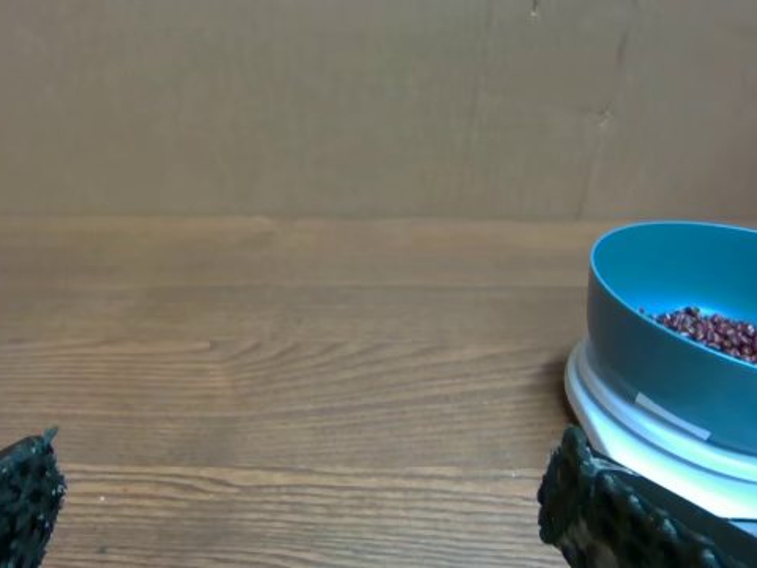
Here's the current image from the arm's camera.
The bowl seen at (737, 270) - right of the hand or not? True or false?
true
Before grasping the scale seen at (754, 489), what lateral and vertical alignment move is needed in inches?
right by 8.8 inches, down by 5.2 inches
How far forward of the tool tip is the bowl, along the tool axis in inches?
9.3 inches
